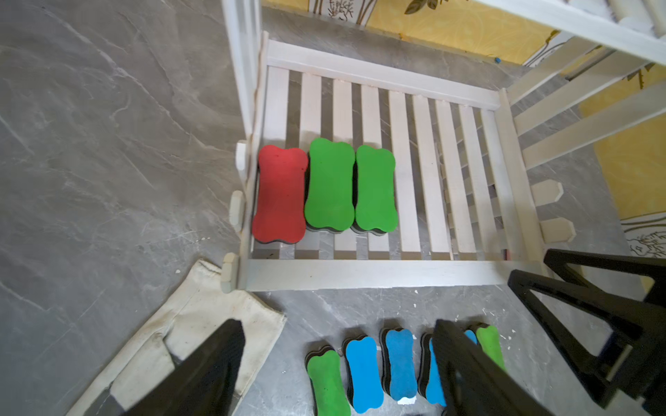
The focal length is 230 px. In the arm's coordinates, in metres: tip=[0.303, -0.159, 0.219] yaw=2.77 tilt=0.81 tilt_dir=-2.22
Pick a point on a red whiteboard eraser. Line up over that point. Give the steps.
Red whiteboard eraser: pixel (280, 195)
Going straight down, the gripper lands at: (288, 296)
Offset right in the image ≈ -0.023 m
Offset up in the image ≈ 0.075 m
Image right, in the arm's axes = (cos(yaw), sin(yaw)) = (cos(2.77), sin(2.77)) = (-0.932, 0.363)
Image up, in the arm's axes = (-sin(yaw), cos(yaw)) = (-0.363, -0.932)
Move = offset right × image right + offset up × image up = -0.023 × (-0.932, 0.363) + 0.075 × (-0.363, -0.932) = (-0.006, -0.078) m
Target = tip + move = (0.303, -0.159) + (-0.006, -0.078) = (0.297, -0.237) m
Distance to move = √((-0.006)² + (-0.078)²) = 0.078 m
Lined up before the move (within 0.02 m)? 0.078 ≥ 0.02, so no
